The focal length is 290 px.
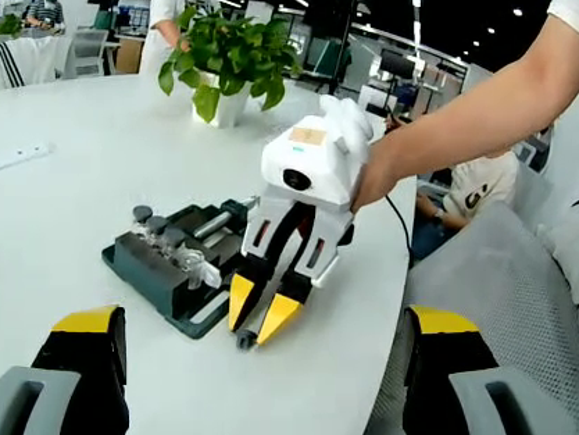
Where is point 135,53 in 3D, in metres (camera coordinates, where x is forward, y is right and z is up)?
(3.361, -2.232, 2.385)

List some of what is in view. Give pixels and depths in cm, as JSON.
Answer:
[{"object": "vise", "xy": [168, 268], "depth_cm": 22.1}, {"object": "potted plant", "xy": [229, 71], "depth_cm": 59.6}]

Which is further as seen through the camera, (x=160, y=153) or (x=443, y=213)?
(x=443, y=213)

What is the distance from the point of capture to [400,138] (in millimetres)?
284

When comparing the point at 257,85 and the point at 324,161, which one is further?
the point at 257,85

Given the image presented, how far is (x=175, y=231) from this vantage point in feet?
0.770

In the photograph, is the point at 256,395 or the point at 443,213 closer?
the point at 256,395

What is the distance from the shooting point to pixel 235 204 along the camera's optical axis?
331 millimetres

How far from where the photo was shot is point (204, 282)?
244 mm

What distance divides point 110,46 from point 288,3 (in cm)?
382.3

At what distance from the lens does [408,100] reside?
15.001 feet

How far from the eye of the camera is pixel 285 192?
0.840 ft

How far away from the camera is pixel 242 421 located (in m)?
0.174

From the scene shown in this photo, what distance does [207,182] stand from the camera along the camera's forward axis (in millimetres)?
443

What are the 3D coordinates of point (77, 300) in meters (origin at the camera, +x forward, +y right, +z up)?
(0.202, -0.184, -0.081)

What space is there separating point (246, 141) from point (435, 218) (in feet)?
2.608

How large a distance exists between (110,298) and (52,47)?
1113 mm

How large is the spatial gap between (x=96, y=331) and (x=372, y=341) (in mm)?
265
